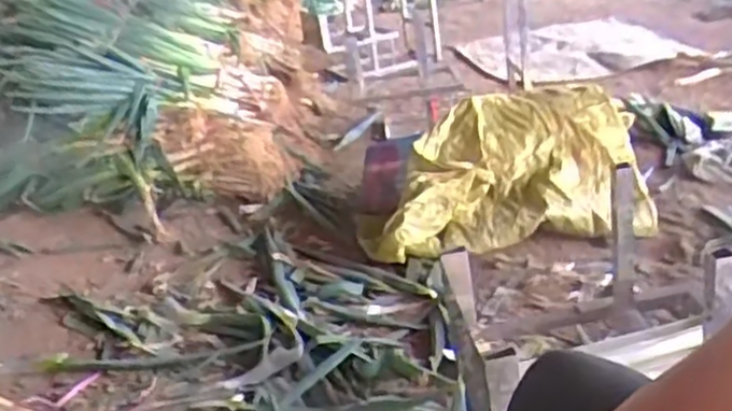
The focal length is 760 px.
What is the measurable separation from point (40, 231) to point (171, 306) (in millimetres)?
745

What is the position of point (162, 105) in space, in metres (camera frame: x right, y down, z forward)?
(-0.642, -0.313, 2.384)

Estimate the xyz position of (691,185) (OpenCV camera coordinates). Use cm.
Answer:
(78.7, -4.8, 183.1)

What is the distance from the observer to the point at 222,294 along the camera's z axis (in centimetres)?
186.2

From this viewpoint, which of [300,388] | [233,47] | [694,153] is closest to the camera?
[300,388]

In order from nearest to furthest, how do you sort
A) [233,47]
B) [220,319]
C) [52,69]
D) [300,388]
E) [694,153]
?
[300,388] < [220,319] < [694,153] < [52,69] < [233,47]

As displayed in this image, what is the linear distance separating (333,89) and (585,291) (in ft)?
5.287

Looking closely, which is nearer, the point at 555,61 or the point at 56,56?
the point at 56,56

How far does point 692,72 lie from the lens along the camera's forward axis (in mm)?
2456

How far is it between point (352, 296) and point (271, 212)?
54.9 cm

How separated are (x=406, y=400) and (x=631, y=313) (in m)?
0.389

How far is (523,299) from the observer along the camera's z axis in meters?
1.544

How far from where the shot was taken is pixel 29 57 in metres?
2.257

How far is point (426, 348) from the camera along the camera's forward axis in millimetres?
1489

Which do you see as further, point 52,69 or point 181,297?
point 52,69

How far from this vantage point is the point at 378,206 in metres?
2.013

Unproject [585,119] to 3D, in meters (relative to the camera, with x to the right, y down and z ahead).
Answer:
(0.501, -0.196, 1.733)

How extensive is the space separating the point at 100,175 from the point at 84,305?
0.570 metres

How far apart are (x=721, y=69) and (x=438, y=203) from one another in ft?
4.261

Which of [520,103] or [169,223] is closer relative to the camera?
[520,103]

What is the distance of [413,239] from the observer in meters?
1.727

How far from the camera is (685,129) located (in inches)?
81.41

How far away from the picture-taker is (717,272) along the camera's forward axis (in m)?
0.798
